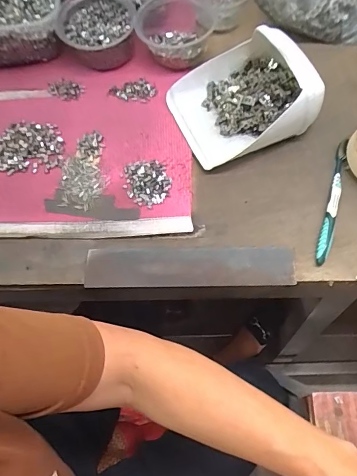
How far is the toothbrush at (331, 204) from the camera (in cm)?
49.6
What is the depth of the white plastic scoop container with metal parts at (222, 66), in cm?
52.2
